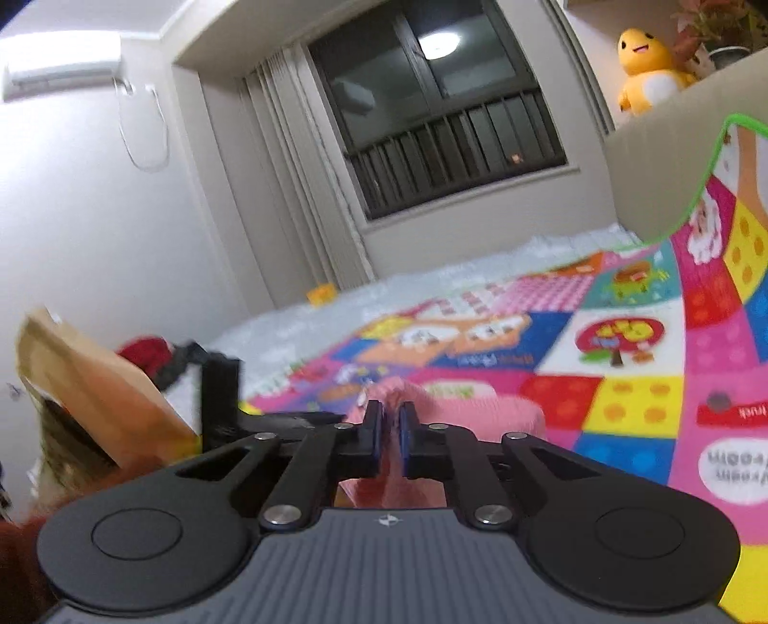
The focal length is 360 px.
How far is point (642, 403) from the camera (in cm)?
28.3
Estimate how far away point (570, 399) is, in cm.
34.7
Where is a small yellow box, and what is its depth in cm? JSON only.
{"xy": [321, 295], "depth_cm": 150.7}
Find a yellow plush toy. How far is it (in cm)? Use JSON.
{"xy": [646, 91], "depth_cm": 70.9}
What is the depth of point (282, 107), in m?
2.196
